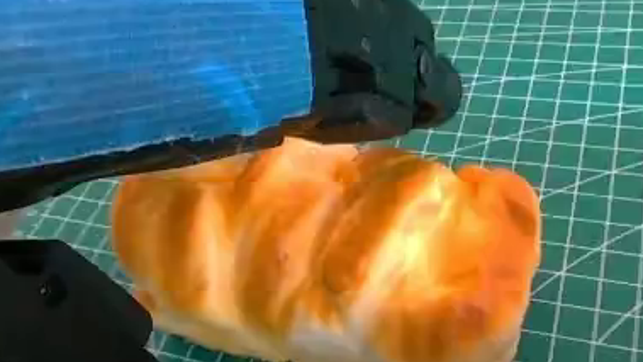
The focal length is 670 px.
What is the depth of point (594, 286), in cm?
17.8
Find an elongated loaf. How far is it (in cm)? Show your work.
Pixel: (333, 262)
Edge pixels: (111, 215), (529, 295)
Apparent size = √((529 - 111)² + (295 - 215)²) = 426 px
Physical size ≈ 10.7 cm
Depth = focal length × physical size / apparent size = 670 × 10.7 / 426 = 16.8 cm
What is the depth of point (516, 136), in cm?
21.5
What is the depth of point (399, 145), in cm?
22.3
